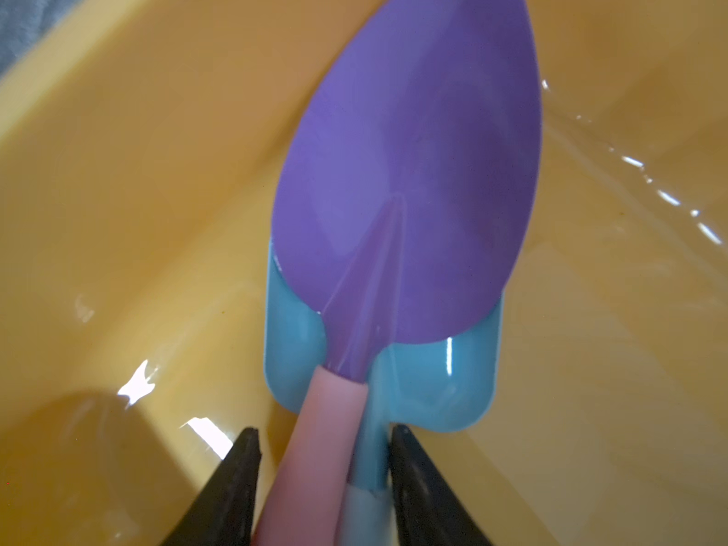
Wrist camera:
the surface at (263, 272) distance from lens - 105 mm
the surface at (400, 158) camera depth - 91 mm
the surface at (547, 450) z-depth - 110 mm
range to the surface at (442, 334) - 99 mm
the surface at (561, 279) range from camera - 113 mm
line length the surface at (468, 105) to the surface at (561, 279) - 64 mm
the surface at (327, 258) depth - 93 mm
